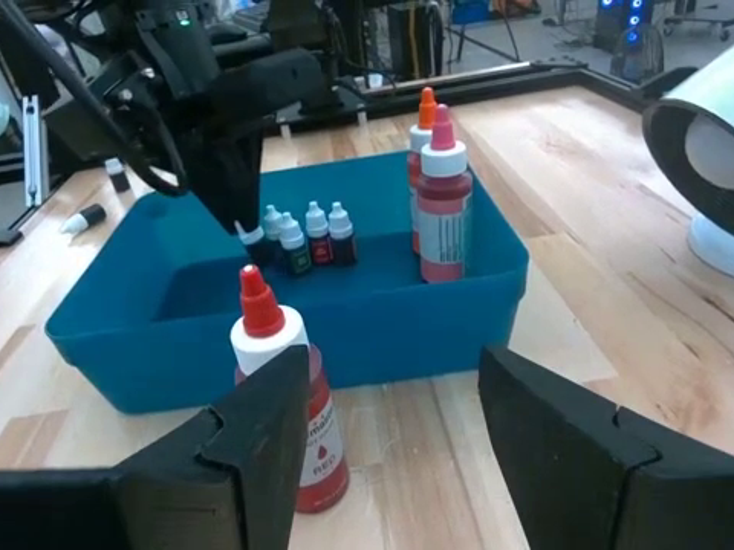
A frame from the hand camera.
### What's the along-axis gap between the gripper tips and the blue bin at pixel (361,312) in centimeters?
about 12.6 cm

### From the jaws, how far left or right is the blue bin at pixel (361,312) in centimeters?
left by 0.2 cm

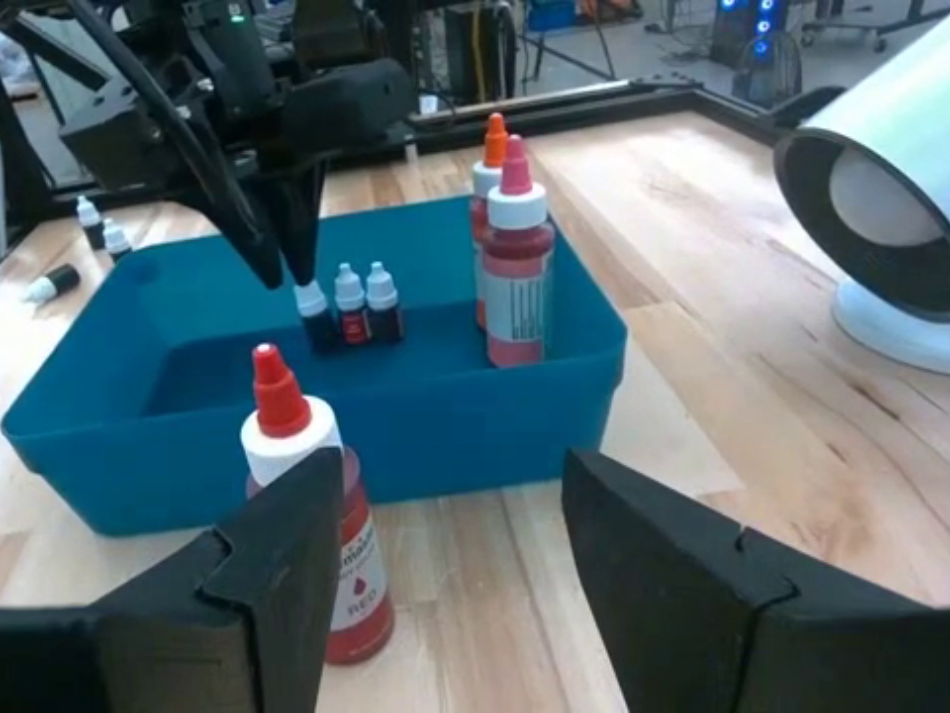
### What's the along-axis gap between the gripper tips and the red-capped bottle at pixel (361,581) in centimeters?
about 7.2 cm

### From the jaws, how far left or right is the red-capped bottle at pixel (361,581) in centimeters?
left by 1.9 cm

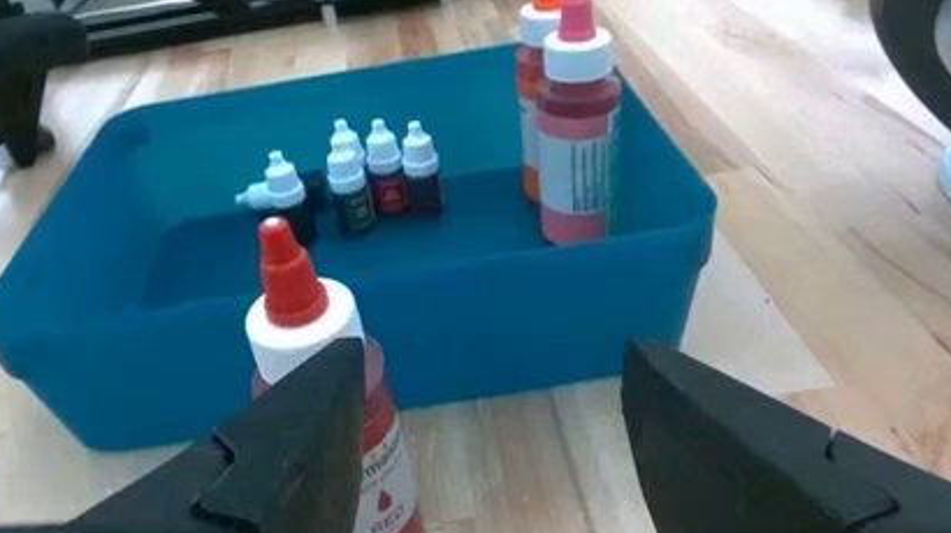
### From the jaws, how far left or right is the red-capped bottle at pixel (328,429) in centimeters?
left by 2.0 cm

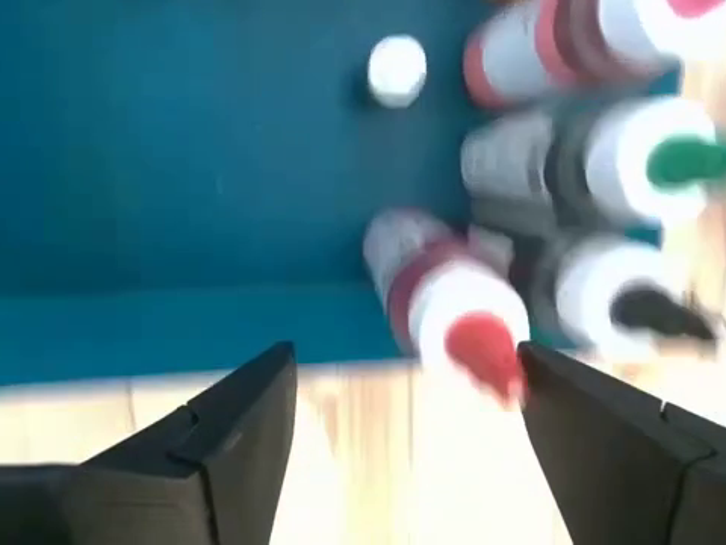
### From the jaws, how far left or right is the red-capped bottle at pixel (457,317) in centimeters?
right by 1.3 cm

